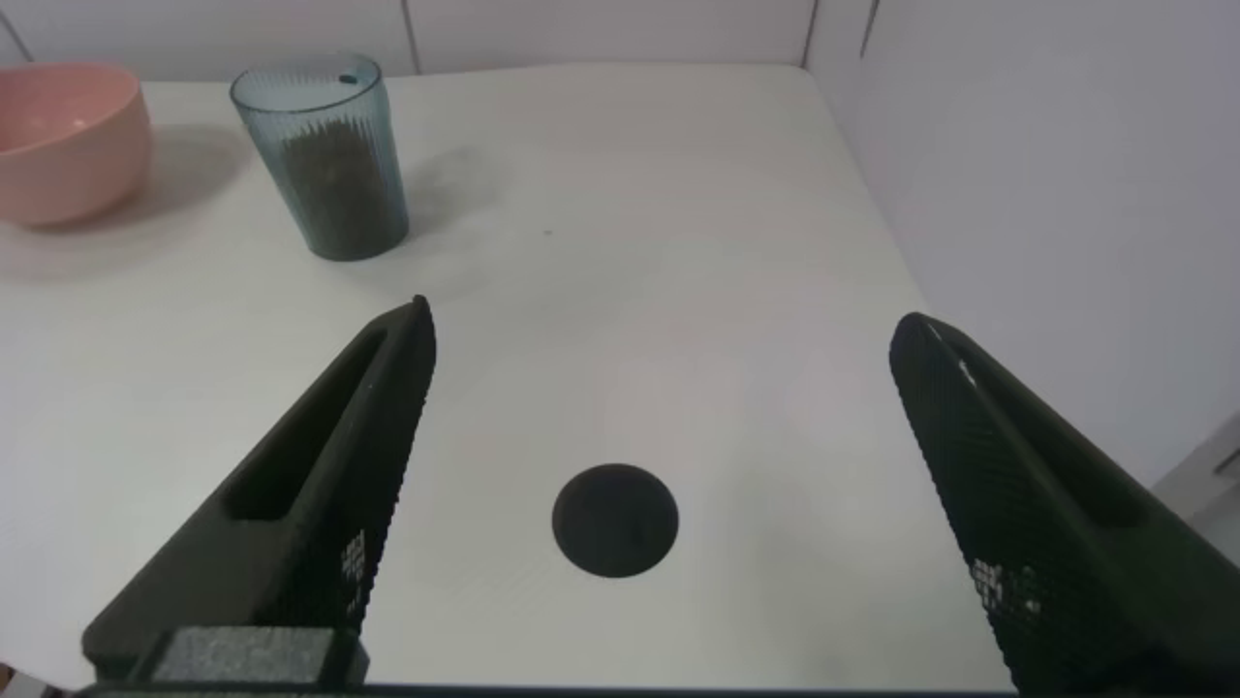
the cup how wide
Use cm. Leave out the unit.
7.4
What would the cup measure tip to tip, in cm? Leave out the unit.
12.9
camera to the cup distance pls
Use cm. Leave out the unit.
36.1
How far from the camera would you say the bowl is, in cm? Leave out the unit.
39.1
